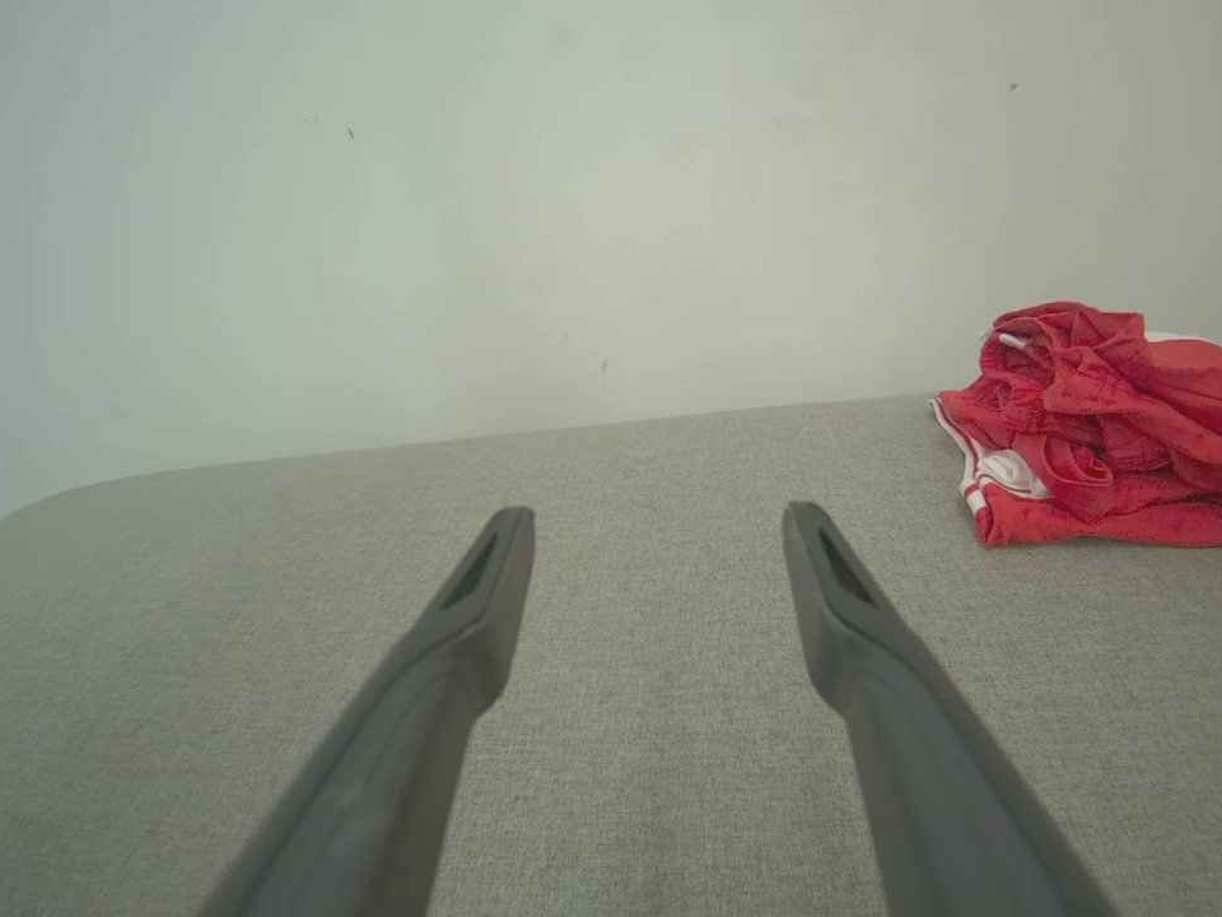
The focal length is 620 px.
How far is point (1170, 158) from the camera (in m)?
0.519
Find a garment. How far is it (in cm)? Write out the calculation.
Position in the image: (1151, 434)
Endpoints: (1192, 545), (1201, 340)
Span in the image = √((1201 − 1192)² + (545 − 340)²) = 205 px
Real span ≈ 9.4 cm
Distance from the camera = focal length × real span ÷ span in the image = 620 × 9.4 ÷ 205 = 28.4 cm
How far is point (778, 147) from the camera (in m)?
0.540
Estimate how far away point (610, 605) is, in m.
0.293
